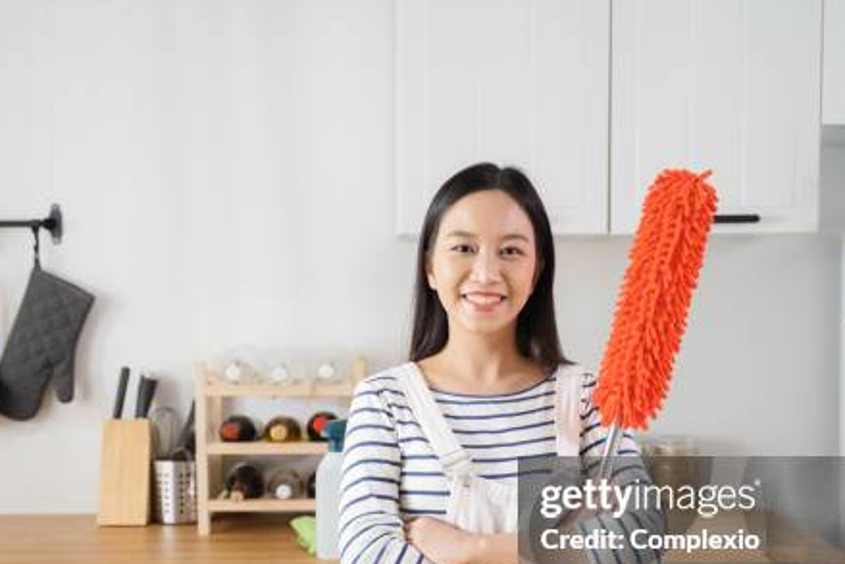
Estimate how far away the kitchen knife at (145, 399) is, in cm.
246.3
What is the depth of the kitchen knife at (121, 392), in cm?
246.3
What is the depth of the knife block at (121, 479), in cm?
240.2
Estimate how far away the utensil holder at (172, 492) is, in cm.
240.4
